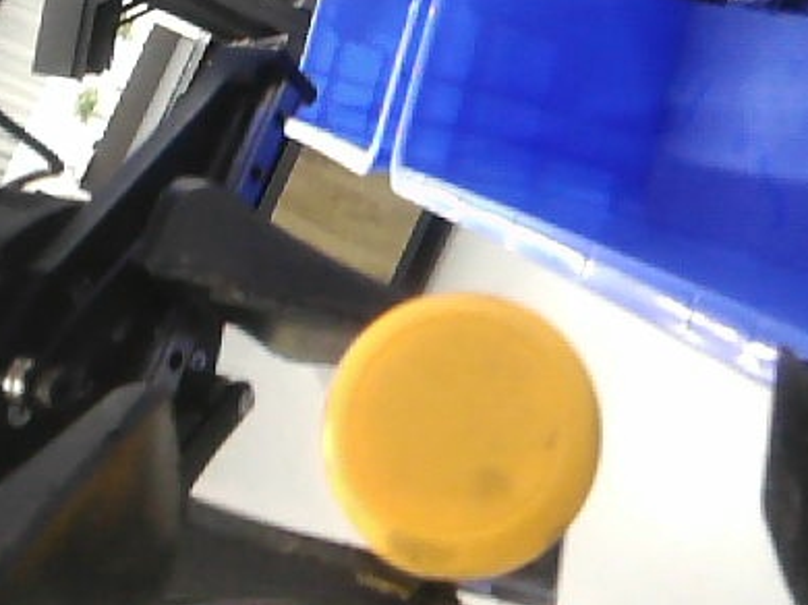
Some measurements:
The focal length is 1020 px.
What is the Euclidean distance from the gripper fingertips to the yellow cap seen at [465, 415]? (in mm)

approx. 24 millimetres

